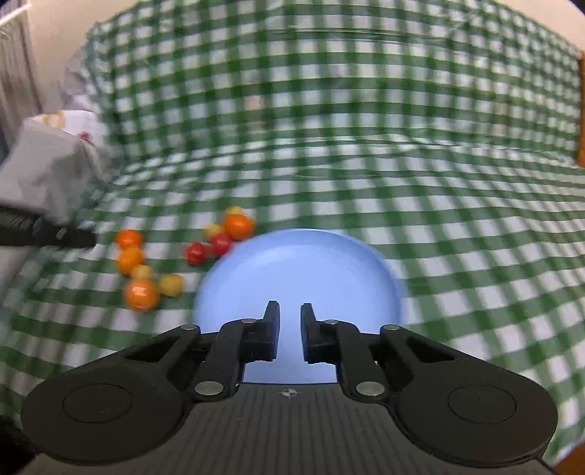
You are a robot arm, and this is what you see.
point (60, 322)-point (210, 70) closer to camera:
point (60, 322)
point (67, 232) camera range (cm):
15.5
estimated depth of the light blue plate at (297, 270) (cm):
30.7
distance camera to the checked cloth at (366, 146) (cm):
49.7
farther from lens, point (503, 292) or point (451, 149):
point (451, 149)
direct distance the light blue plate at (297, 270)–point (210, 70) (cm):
45.5
